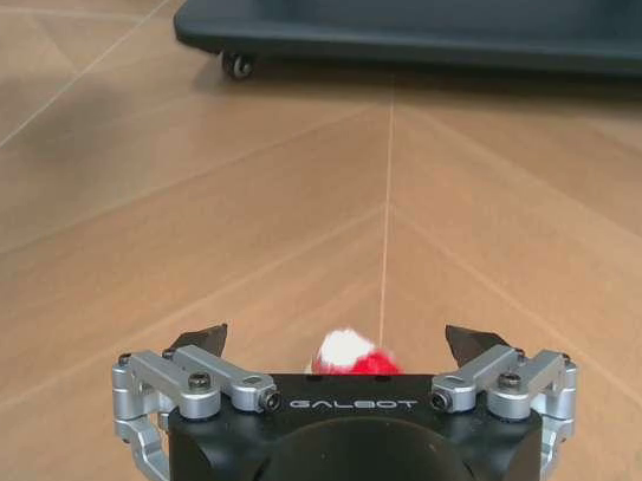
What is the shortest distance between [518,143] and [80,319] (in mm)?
438

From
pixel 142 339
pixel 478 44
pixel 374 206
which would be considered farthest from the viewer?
pixel 478 44

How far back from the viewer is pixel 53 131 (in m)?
0.48

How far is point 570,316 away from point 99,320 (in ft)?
1.08

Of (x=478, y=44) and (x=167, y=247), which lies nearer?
(x=167, y=247)

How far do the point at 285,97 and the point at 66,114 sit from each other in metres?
0.25

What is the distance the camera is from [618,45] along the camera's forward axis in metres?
0.46

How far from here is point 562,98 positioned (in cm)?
55.3

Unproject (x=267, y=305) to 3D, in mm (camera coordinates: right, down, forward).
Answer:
(-38, 46, 331)

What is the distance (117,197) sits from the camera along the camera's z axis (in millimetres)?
409

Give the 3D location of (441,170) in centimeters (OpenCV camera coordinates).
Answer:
(11.7, -6.8, 44.7)

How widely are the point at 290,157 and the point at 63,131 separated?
24.9 cm

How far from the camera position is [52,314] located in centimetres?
32.1

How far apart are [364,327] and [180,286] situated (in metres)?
0.14

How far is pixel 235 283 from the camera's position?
345 millimetres

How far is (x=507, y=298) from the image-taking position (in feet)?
1.11

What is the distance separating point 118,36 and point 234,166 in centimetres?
38.8

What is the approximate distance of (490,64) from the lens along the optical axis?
478 mm

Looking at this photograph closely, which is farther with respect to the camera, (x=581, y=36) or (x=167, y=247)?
(x=581, y=36)

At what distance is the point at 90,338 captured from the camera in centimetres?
30.8

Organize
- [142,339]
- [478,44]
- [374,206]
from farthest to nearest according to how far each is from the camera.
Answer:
1. [478,44]
2. [374,206]
3. [142,339]

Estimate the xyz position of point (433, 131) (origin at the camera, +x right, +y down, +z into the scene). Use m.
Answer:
(0.121, -0.117, 0.495)

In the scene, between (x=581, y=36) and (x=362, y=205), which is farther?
(x=581, y=36)
